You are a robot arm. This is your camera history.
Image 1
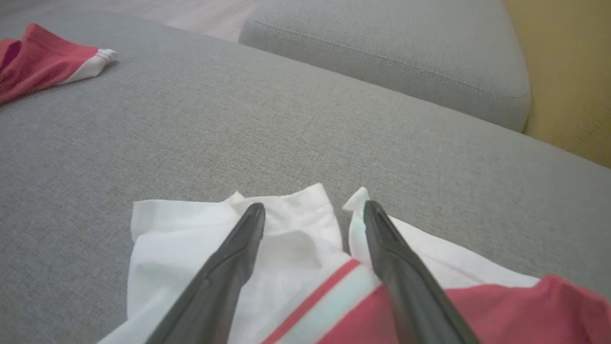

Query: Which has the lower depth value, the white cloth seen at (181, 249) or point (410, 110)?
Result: The white cloth seen at (181, 249), it seems.
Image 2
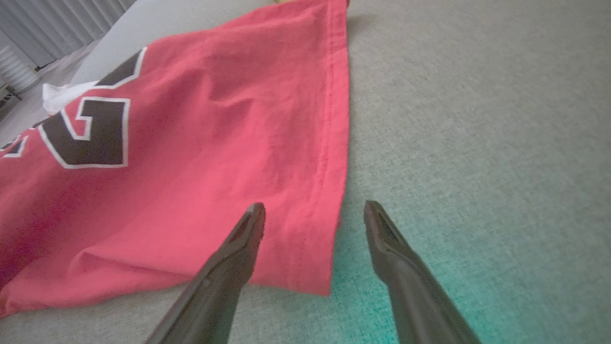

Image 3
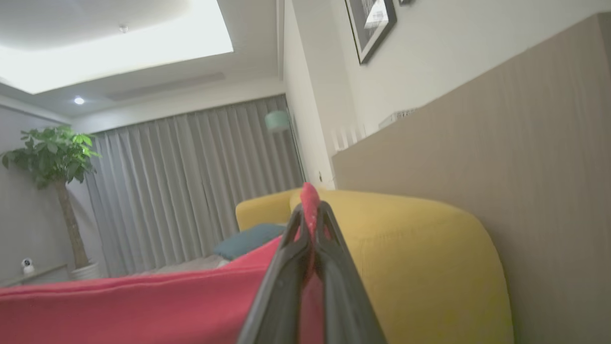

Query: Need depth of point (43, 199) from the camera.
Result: It's about 2.687 m away.
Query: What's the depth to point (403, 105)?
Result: Estimated at 1.186 m.
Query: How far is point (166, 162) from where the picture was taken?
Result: It's roughly 3.592 m from the lens.
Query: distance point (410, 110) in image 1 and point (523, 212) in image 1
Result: I'd say 0.136 m.
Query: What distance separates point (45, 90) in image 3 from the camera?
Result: 2.731 m from the camera.
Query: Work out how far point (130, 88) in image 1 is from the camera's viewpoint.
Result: Point (130, 88) in image 1 sits about 0.233 m away.
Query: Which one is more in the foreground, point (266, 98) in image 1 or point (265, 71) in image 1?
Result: Point (266, 98) in image 1 is in front.
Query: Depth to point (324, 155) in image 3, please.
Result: I'd say 1.900 m.
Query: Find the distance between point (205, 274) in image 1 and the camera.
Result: 0.070 m from the camera.
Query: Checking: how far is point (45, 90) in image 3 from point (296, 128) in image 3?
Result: Roughly 2.895 m.
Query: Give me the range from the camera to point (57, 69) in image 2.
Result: Depth: 2.609 m.
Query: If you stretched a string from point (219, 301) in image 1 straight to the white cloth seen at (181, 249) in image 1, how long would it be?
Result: 0.070 m or so.
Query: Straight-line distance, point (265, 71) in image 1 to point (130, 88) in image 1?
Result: Just about 0.131 m.
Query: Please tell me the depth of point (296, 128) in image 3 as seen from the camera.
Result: Maybe 3.453 m.
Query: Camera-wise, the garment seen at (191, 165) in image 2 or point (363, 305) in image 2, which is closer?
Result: The closer one is point (363, 305) in image 2.
